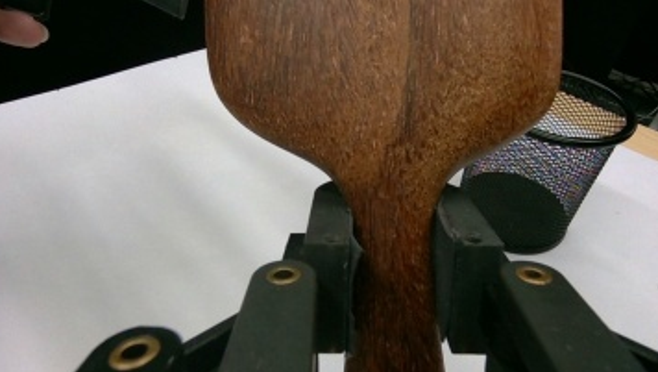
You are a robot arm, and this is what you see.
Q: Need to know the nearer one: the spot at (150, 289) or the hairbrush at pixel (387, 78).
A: the hairbrush at pixel (387, 78)
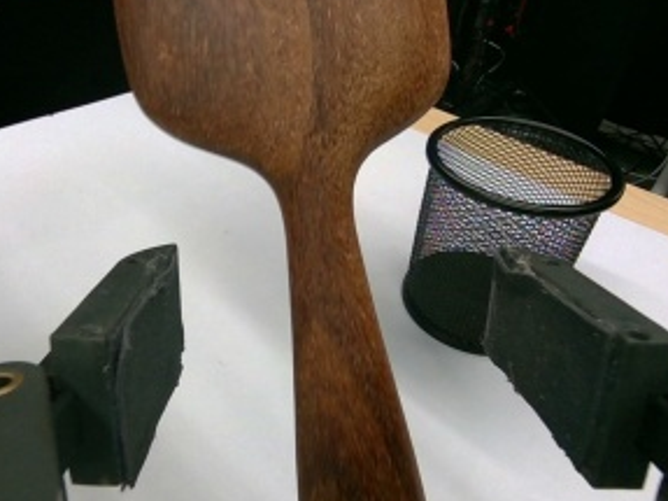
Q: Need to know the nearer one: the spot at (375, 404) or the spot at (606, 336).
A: the spot at (606, 336)
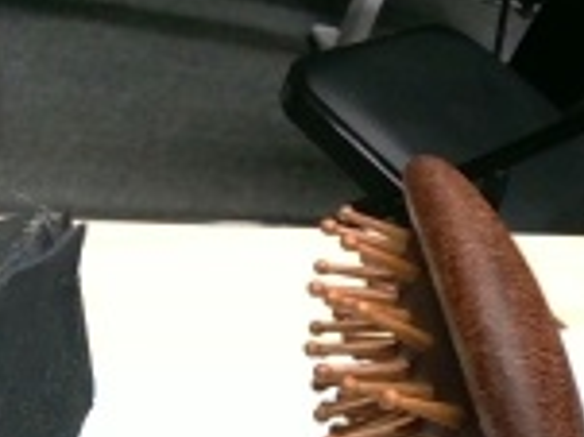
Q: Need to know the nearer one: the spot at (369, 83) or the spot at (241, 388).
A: the spot at (241, 388)
